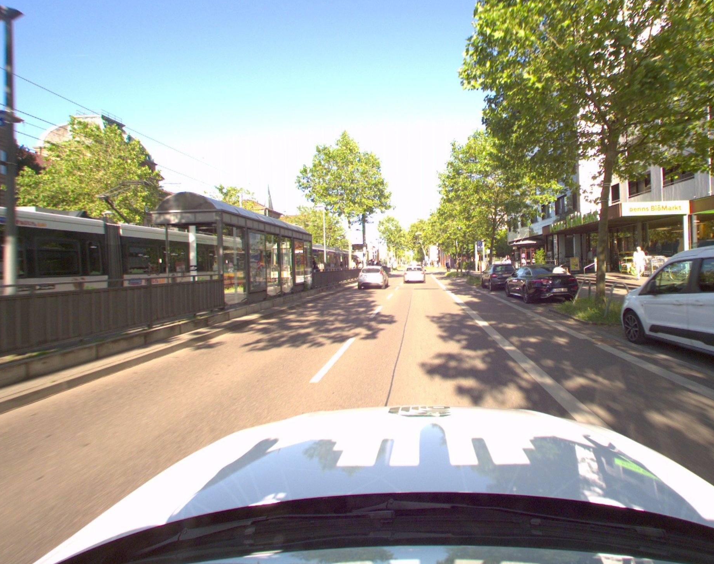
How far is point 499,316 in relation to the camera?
10524 millimetres

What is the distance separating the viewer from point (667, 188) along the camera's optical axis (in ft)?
68.4

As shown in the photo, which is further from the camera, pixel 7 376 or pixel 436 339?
pixel 436 339

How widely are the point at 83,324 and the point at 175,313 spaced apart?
7.13 feet

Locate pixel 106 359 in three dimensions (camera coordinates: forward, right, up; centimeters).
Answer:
(649, -373, -114)

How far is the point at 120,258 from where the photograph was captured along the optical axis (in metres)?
16.7

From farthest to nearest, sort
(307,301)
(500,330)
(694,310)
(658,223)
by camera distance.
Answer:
(658,223), (307,301), (500,330), (694,310)

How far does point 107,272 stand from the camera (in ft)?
52.2

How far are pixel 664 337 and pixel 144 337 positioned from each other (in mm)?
8992

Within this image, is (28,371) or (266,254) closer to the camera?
(28,371)

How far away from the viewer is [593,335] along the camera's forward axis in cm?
741

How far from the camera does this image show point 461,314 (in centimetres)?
1110

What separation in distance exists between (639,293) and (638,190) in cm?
2664

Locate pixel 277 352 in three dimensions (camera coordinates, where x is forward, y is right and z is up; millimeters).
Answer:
(7049, -1325, -1211)

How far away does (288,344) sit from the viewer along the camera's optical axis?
7726 mm

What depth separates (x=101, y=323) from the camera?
22.1 ft

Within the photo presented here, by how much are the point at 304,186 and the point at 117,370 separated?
89.9ft

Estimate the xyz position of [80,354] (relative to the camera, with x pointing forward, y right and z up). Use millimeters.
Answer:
(6206, -3897, -1016)

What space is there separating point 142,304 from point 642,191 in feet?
96.2

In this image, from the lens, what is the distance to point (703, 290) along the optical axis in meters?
4.75

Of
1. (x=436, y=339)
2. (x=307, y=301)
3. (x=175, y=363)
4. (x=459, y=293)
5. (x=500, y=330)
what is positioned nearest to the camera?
(x=175, y=363)

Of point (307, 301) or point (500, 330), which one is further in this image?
point (307, 301)

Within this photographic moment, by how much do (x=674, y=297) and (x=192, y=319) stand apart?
30.3 feet
